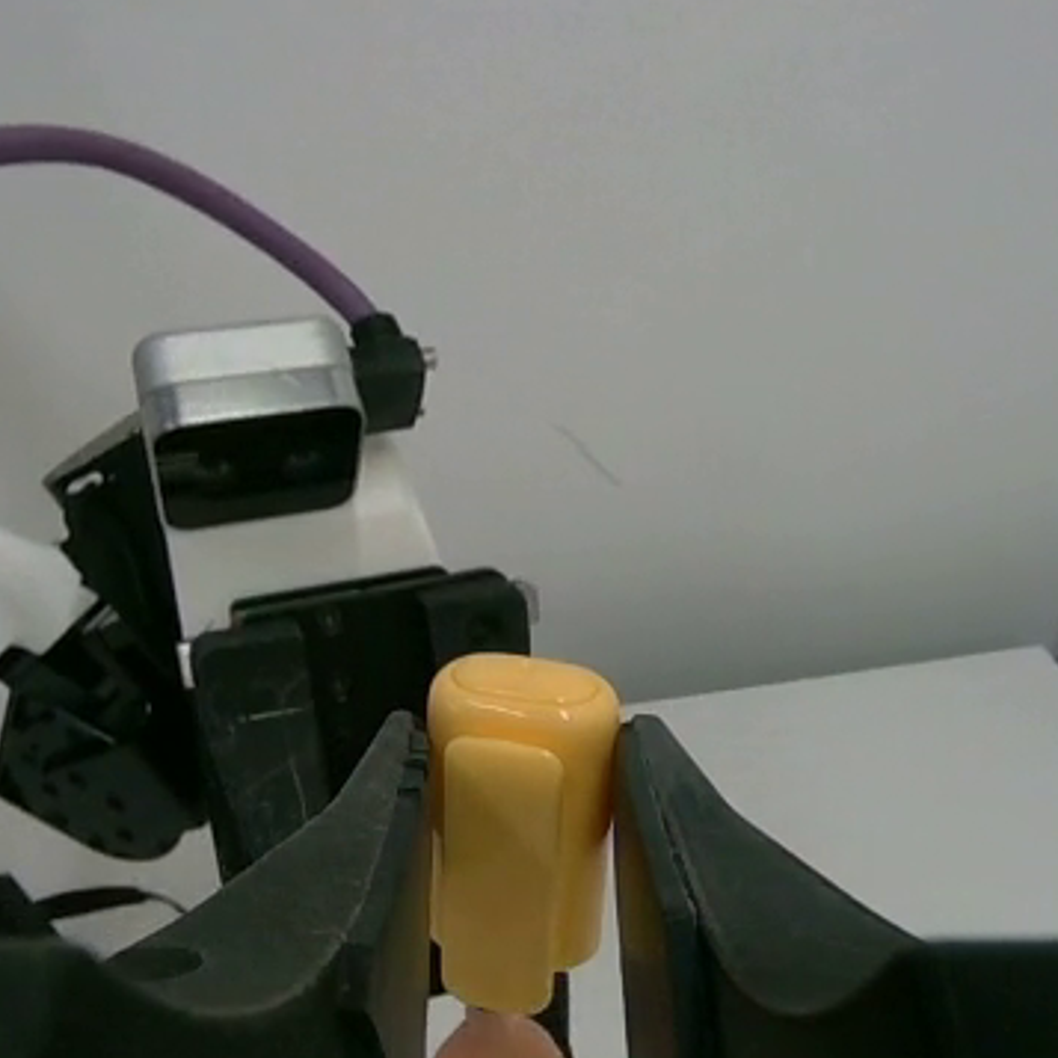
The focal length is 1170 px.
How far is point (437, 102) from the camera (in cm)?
71.5
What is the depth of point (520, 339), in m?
0.81
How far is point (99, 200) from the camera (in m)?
0.71
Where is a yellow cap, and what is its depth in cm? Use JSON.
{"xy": [520, 721], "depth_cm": 13.3}
